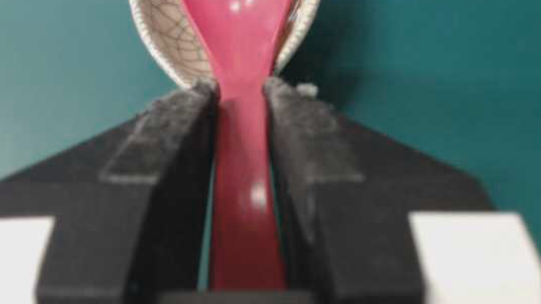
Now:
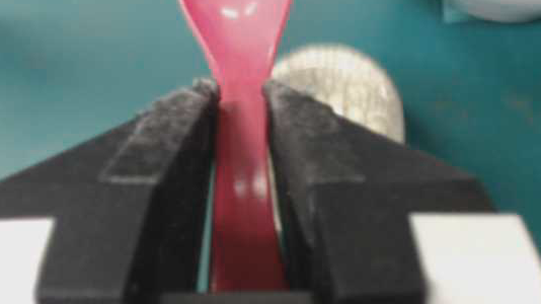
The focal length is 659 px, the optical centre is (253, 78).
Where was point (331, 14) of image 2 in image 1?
out of view
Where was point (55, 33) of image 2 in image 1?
out of view
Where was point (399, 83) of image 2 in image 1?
out of view
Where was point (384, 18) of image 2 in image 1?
out of view
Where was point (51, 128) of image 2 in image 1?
out of view
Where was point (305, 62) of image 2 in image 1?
out of view
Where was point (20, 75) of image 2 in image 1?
out of view
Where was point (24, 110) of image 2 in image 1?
out of view
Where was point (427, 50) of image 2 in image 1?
out of view
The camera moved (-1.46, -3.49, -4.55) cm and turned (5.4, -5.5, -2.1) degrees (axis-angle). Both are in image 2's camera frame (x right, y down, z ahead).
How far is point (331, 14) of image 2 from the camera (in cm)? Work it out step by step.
Same point in image 1: out of view, so can't triangulate
Depth ≈ 32.2 cm
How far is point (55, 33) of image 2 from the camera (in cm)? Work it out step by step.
Same point in image 1: out of view, so can't triangulate
Depth ≈ 34.1 cm
